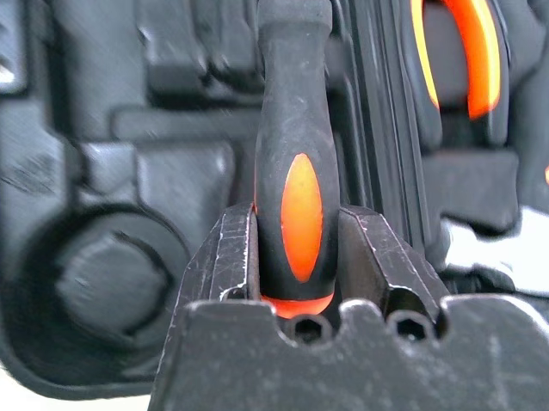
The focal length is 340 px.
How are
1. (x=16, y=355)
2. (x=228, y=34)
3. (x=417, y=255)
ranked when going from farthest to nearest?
(x=228, y=34) > (x=16, y=355) > (x=417, y=255)

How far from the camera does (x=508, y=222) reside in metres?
0.15

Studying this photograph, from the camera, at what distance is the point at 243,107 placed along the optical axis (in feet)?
0.47

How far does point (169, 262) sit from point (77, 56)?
0.303 ft

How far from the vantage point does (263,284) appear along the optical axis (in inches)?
3.39

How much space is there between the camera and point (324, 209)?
3.39 inches

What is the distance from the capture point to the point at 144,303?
120 mm

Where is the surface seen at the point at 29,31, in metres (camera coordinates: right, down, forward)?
(-0.085, -0.060, 0.116)

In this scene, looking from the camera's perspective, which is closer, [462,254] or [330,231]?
[330,231]

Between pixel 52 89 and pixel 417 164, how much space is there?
141mm

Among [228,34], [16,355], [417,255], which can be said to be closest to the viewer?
[417,255]

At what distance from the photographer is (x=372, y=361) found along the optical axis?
0.04 meters

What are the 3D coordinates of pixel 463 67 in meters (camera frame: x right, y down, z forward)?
(0.089, -0.065, 0.161)

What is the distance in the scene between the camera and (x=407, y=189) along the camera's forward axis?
5.37 inches

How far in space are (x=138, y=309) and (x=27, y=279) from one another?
0.04 meters

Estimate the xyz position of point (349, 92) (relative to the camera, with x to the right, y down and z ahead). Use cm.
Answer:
(3.2, -4.7, 14.3)

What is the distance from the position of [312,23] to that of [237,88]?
55mm

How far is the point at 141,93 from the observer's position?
0.459 ft

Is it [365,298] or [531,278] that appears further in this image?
[531,278]

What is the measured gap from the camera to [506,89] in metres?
0.16

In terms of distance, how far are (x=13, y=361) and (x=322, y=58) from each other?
126mm

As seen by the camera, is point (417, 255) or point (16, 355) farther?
point (16, 355)

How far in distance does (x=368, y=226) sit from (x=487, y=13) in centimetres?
14.5
